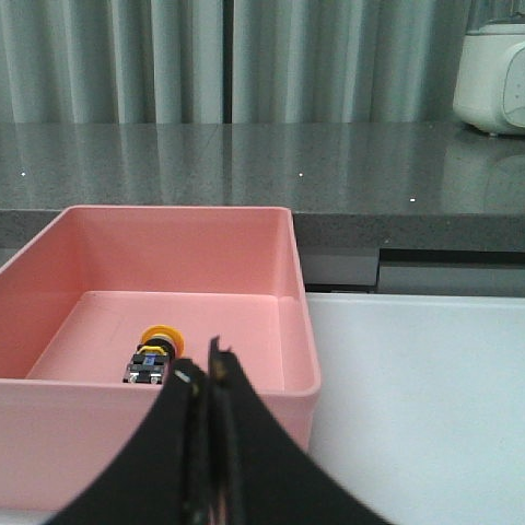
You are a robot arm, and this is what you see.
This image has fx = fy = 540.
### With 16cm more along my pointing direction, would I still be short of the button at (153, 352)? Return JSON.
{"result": true}

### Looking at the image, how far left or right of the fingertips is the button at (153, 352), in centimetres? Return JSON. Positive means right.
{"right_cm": -3.8}

